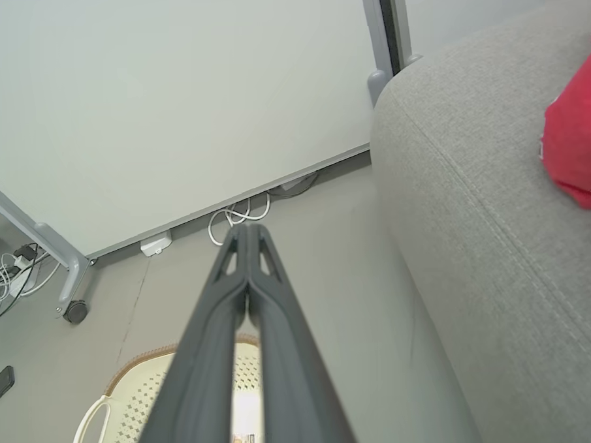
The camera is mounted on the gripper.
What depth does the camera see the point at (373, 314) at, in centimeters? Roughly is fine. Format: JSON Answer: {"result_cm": 58}
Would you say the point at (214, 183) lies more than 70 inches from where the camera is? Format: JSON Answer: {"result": false}
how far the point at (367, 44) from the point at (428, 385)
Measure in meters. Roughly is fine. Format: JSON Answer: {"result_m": 0.61}
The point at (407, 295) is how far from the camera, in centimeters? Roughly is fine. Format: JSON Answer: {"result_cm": 58}
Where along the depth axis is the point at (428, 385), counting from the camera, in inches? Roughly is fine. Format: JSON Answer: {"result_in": 19}
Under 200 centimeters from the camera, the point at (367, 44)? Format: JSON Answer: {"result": true}
